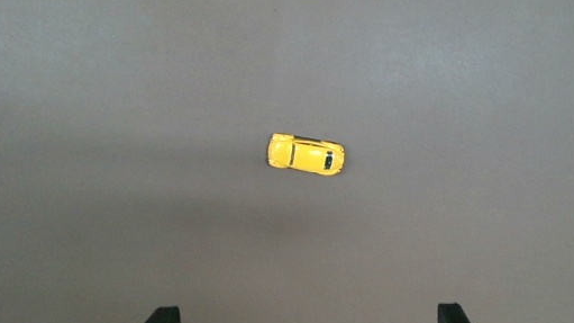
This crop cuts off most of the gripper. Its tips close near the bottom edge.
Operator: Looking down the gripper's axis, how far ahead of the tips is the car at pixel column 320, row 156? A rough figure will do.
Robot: 0.43 m
